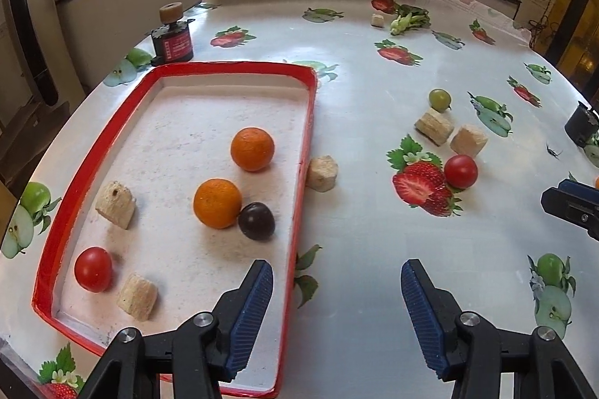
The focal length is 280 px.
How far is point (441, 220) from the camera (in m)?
0.221
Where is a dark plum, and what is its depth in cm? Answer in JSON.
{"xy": [257, 220], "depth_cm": 17.3}
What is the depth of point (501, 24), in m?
0.551
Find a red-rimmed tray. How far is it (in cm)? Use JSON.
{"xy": [282, 109], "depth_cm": 27.3}
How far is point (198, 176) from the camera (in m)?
0.213
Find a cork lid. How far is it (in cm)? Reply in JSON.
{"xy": [170, 14], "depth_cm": 25.7}
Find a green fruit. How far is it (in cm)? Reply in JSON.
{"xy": [440, 98], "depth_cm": 29.5}
